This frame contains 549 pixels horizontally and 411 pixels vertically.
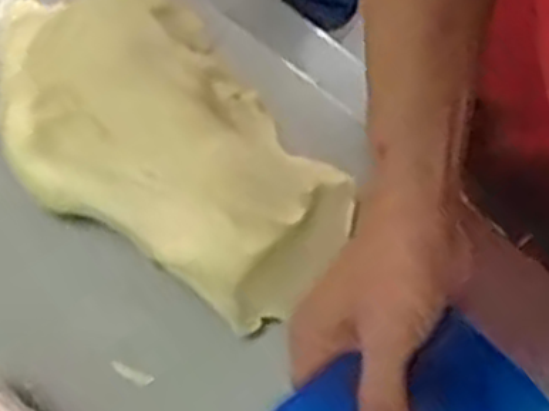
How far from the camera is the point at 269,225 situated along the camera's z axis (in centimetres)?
58.7

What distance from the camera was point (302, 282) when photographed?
60.4 cm

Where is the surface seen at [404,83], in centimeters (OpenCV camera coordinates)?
(6.4, -6.0, 48.0)

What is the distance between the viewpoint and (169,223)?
590 millimetres

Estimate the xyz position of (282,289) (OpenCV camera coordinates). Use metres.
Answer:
(0.005, 0.051, 0.599)

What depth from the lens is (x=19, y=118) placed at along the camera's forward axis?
24.63 inches

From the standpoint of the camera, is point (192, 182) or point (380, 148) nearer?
point (380, 148)

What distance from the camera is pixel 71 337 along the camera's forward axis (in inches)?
25.76

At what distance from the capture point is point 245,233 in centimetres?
58.4

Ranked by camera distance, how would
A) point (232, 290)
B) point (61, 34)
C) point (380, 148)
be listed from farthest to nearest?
point (61, 34)
point (232, 290)
point (380, 148)

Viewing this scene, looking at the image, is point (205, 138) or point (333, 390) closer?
point (333, 390)

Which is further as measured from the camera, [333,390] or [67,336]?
[67,336]

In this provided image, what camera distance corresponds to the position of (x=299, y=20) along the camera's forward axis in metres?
1.499

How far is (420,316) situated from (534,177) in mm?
300

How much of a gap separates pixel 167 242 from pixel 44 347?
4.97 inches

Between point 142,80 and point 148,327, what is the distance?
0.158 meters

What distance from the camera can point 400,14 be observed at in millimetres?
476

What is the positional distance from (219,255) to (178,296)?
85 mm

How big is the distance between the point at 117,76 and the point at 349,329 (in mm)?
236

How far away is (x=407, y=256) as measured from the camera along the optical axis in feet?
1.583

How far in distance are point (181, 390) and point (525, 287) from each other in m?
0.357

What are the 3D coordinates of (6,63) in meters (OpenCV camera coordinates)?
(-0.165, -0.088, 0.645)

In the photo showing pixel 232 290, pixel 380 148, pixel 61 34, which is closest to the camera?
pixel 380 148
